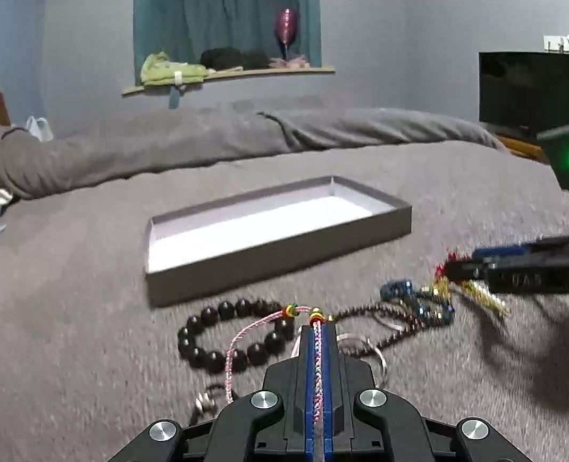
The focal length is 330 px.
Q: If I'm looking through this camera, how far away is the TV?
A: 120 cm
